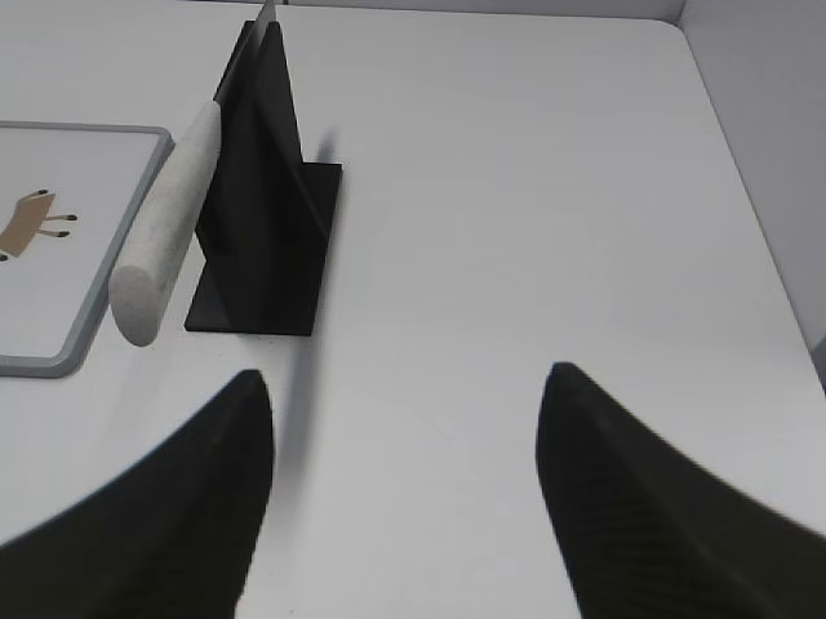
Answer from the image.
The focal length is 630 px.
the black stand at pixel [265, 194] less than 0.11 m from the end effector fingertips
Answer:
no
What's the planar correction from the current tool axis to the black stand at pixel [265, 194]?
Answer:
0.078 m to the left and 0.030 m down
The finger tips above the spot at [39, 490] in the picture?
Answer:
yes
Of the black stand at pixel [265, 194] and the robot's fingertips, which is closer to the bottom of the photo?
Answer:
the robot's fingertips
